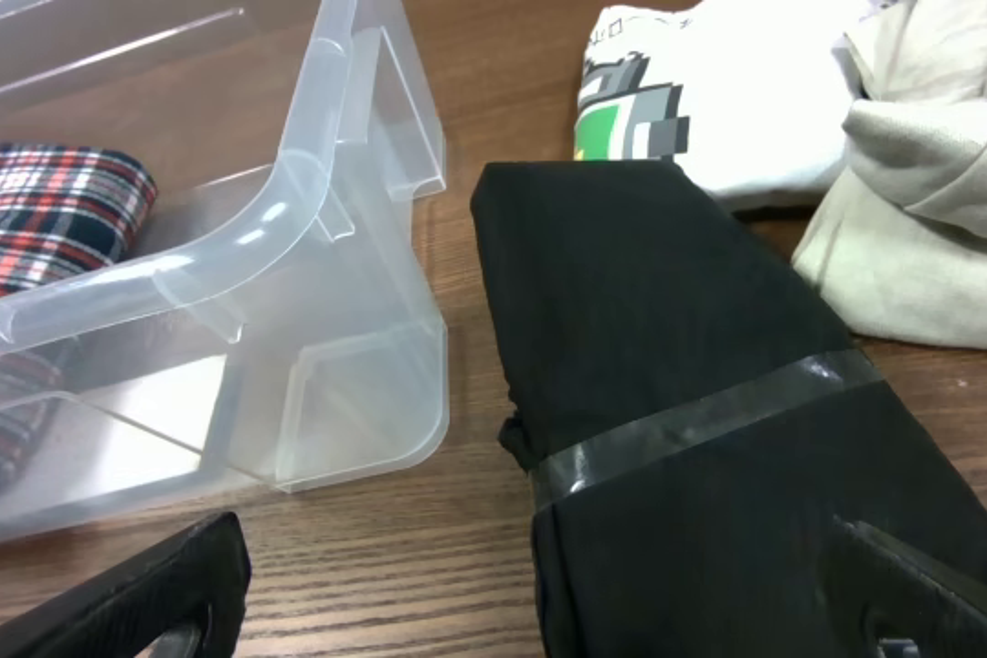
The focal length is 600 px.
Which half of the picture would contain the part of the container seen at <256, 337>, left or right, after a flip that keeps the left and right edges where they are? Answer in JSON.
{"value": "left"}
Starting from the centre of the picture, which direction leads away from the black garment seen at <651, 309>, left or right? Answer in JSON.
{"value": "left"}
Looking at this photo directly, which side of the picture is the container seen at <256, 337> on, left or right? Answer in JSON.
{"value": "left"}
